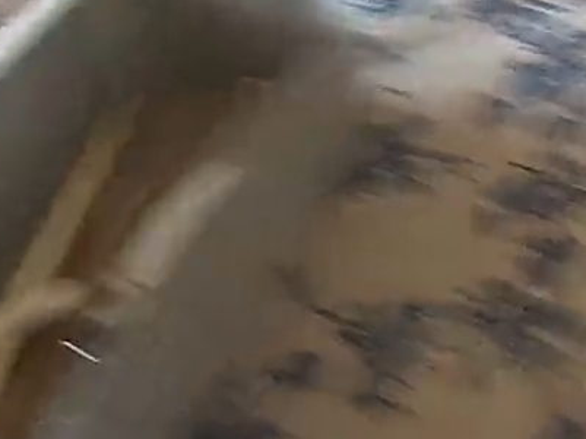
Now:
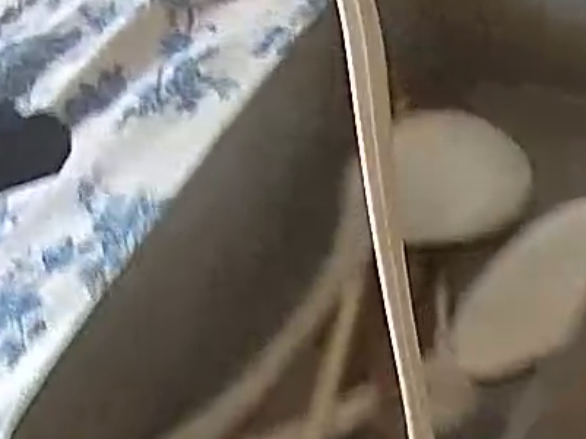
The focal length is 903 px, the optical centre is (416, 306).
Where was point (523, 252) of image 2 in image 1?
[200, 192]
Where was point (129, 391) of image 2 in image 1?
out of view
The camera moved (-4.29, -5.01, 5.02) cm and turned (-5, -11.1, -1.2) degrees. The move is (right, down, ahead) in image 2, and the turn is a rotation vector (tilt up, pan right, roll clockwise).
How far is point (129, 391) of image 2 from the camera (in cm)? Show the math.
In image 1: out of view, so can't triangulate
Depth by eye ≈ 24.4 cm
